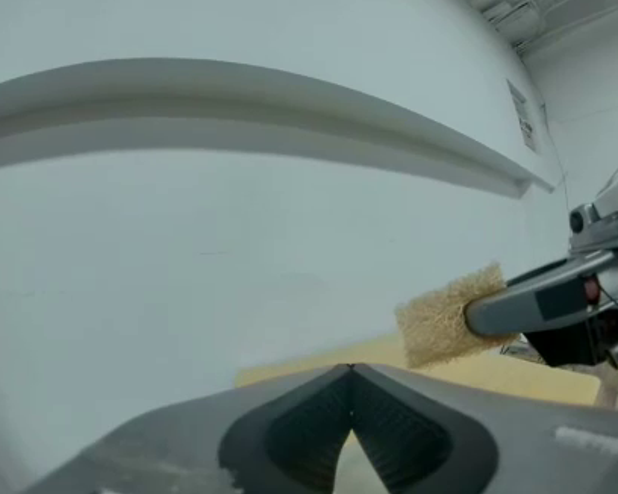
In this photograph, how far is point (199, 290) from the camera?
1.809ft

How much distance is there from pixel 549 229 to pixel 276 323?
2.151 m

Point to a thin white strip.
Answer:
[362,487]

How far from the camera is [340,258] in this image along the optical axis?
0.688m

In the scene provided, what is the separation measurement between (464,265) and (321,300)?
2.371 ft

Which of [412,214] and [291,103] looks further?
[412,214]

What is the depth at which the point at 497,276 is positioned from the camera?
0.426 ft

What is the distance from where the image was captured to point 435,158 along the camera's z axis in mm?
854

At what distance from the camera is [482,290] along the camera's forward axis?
0.132m

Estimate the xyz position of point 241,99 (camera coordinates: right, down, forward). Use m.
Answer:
(-0.198, -0.412, 0.577)

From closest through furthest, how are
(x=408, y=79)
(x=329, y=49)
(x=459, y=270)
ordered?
(x=329, y=49) → (x=408, y=79) → (x=459, y=270)

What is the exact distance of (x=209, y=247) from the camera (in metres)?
0.564

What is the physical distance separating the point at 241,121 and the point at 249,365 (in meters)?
0.666

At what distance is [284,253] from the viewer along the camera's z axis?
62.9 cm

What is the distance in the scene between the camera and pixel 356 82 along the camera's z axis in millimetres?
537

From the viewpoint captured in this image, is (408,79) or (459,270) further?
(459,270)

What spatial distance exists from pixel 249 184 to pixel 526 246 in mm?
1809

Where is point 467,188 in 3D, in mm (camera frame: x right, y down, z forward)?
(760, -288, 933)
